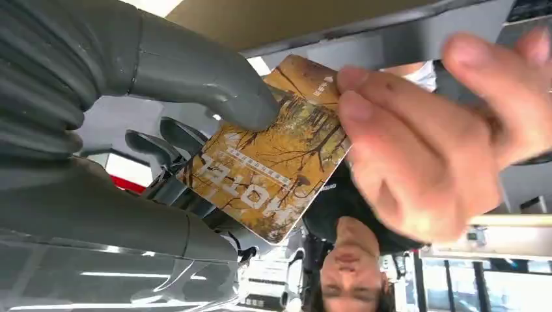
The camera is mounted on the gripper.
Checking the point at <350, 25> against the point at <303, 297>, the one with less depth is the point at <350, 25>.
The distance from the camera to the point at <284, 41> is 0.14 m.
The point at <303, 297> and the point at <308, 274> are 0.13 m apart.
